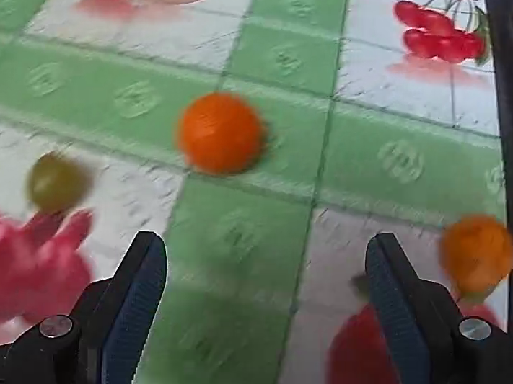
How wide is the orange @ (x=218, y=132) from the gripper's point of view?
3.6 cm
